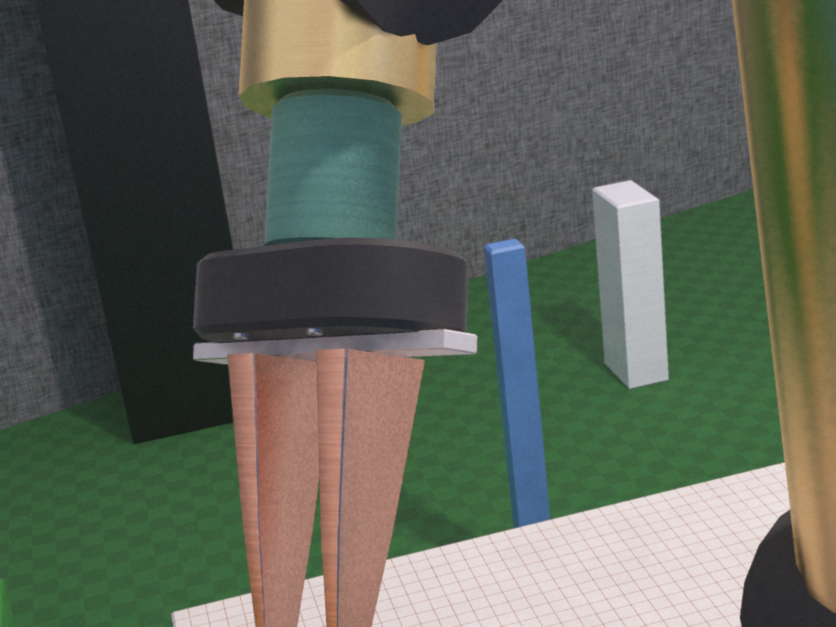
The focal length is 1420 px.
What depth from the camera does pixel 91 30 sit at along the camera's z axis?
98.30 inches

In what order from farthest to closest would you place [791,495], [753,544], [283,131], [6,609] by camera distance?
[6,609] → [753,544] → [791,495] → [283,131]

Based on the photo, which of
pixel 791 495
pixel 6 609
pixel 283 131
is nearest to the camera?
pixel 283 131

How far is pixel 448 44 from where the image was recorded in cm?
317.7

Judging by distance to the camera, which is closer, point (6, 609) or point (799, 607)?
point (799, 607)

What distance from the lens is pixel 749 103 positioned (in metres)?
0.56

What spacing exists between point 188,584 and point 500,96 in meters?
1.47

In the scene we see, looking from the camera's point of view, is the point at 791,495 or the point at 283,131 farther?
the point at 791,495

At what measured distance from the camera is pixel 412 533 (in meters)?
2.38

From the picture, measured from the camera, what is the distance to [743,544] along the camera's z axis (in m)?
0.95

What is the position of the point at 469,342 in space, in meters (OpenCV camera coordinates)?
(0.016, 0.009, 0.433)

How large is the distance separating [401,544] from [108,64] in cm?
99.3

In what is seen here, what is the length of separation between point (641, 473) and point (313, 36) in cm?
210.0

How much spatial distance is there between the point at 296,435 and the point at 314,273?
6.8 cm

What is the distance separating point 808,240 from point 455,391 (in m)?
2.30

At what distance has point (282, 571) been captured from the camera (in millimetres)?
467

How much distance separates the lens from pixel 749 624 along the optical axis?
0.69 metres

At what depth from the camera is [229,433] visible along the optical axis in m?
2.80

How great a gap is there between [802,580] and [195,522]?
1.93 m

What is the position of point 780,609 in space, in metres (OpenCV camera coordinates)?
(0.173, 0.142, 0.679)

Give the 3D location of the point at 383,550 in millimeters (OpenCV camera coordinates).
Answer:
(-11, 76, 452)

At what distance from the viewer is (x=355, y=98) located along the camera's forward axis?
45.7cm
